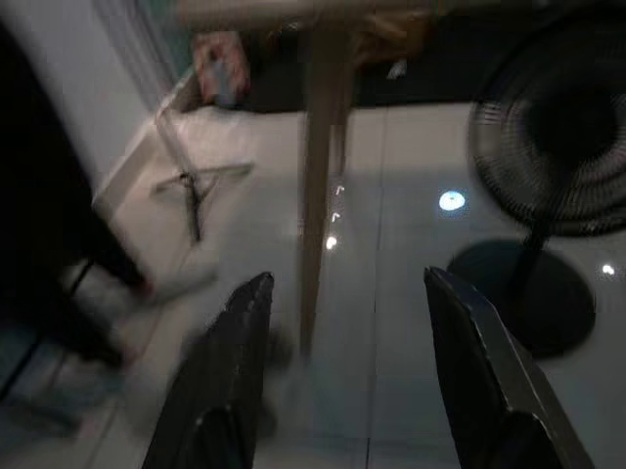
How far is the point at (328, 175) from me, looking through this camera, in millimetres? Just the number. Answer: 588
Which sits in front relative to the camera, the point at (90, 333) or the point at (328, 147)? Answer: point at (328, 147)
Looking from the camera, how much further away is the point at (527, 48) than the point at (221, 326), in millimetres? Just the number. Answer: 488
